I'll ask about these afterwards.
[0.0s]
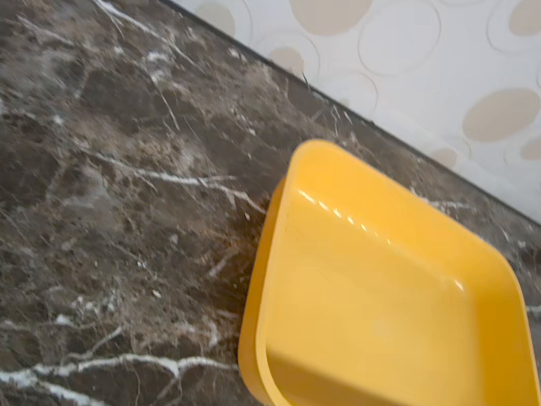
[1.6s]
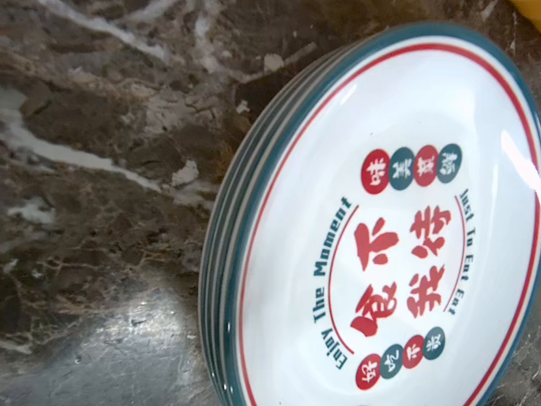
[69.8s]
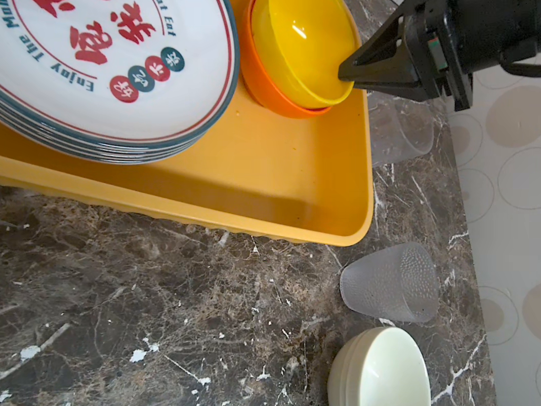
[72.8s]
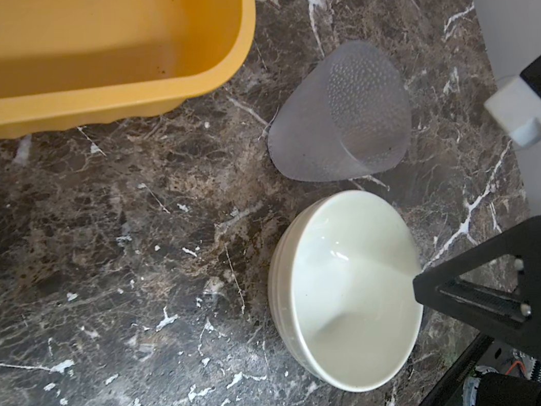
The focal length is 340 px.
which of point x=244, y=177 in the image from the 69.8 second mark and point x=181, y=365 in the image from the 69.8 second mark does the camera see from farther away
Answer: Point x=244, y=177 in the image from the 69.8 second mark.
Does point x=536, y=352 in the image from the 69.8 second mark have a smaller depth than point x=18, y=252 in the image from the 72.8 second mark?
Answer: No.
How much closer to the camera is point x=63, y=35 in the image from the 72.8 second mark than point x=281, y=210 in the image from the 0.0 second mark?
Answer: 3.6 inches.
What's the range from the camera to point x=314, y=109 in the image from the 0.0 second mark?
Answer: 19.4 inches.
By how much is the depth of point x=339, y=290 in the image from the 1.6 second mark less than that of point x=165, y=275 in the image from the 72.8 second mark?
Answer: 2.2 inches.
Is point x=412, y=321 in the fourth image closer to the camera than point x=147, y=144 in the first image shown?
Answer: Yes.
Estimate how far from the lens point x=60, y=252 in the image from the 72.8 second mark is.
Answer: 7.2 inches.
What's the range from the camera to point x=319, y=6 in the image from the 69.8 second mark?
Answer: 13.3 inches.
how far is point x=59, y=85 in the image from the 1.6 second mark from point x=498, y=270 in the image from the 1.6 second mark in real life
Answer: 9.3 inches.
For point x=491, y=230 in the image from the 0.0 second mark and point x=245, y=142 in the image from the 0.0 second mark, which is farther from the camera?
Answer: Point x=491, y=230 in the image from the 0.0 second mark.
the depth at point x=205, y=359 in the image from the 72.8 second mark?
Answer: 8.4 inches.
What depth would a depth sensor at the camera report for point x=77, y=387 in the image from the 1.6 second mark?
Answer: 5.0 inches.
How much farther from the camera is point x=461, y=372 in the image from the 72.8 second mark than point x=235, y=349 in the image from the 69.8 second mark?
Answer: 2.7 inches.
